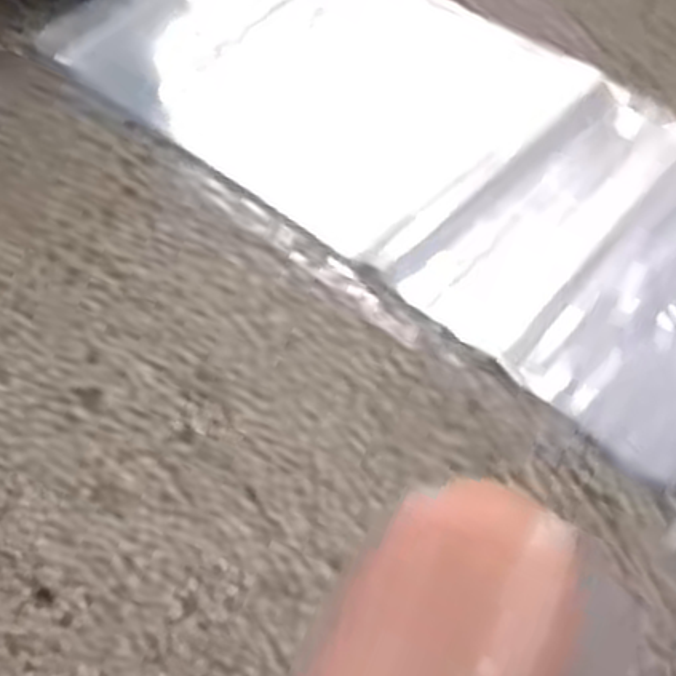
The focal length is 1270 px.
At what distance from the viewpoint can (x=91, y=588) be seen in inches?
40.43

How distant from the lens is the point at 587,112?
1.250 meters

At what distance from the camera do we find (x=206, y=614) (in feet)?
3.305

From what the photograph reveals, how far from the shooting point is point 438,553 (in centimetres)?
52.5

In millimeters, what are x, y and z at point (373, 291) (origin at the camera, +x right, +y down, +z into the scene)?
(32, -42, 1148)

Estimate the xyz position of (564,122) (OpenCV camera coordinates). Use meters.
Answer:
(0.227, -0.215, 1.249)

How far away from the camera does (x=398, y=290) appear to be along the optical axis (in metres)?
1.144

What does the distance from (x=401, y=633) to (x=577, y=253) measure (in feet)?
2.291

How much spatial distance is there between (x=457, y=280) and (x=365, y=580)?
2.099 ft

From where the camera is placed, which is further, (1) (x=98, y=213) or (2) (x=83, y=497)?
(1) (x=98, y=213)

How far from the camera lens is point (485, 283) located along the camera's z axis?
1138 mm

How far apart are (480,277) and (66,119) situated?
477 millimetres

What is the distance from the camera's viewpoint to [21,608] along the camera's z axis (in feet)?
3.360

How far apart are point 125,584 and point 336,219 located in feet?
1.278

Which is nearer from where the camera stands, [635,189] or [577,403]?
[577,403]

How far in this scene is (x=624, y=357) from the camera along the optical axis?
3.620 feet

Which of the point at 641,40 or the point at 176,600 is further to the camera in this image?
the point at 641,40

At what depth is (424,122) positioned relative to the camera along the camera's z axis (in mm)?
1285

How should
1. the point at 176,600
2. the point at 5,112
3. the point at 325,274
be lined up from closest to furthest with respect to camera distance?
the point at 176,600 → the point at 325,274 → the point at 5,112

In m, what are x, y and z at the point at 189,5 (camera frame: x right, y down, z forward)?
(-0.167, -0.374, 1.427)

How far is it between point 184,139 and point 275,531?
0.449m

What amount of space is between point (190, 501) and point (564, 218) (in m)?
0.429

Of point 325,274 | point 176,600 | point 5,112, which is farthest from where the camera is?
point 5,112
